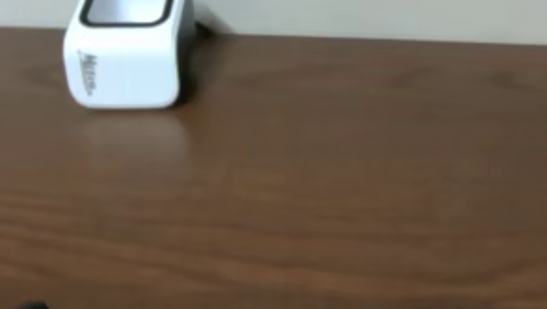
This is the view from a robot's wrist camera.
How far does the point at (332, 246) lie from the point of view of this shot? 349 millimeters.
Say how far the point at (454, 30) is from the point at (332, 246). 319 millimeters.
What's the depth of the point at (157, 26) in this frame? 476 millimeters.
